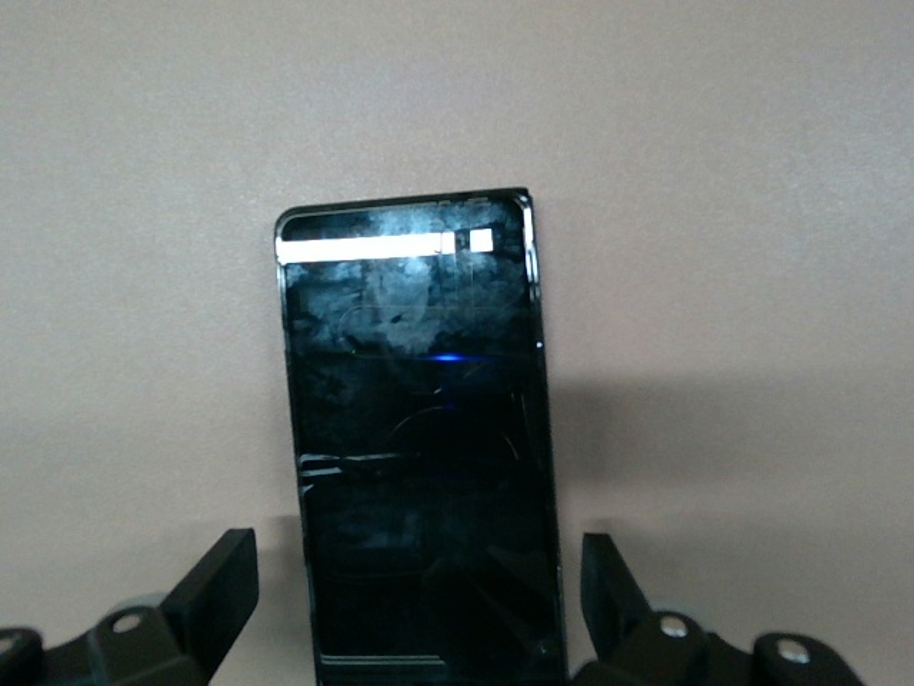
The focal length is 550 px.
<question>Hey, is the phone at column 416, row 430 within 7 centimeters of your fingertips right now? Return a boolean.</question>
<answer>True</answer>
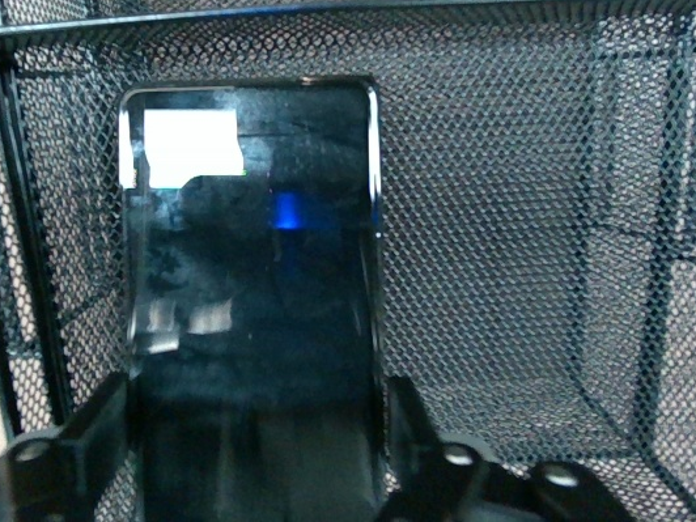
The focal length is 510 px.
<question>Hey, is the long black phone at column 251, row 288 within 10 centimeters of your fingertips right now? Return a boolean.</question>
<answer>True</answer>
